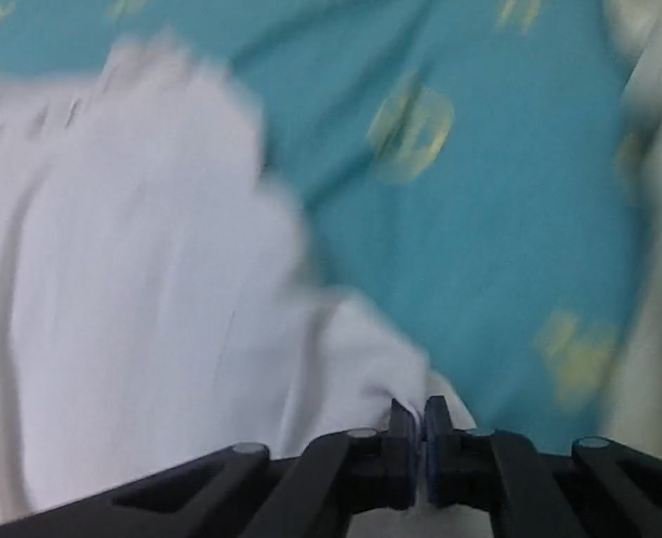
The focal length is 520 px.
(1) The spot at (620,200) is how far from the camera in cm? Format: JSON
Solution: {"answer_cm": 29}
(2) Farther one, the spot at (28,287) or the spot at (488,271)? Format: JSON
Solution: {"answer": "spot at (488,271)"}
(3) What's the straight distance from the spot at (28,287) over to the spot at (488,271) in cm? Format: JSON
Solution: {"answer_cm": 24}
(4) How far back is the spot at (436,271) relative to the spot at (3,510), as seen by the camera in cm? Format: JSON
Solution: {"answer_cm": 11}
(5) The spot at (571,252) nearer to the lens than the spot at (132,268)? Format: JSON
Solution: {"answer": false}
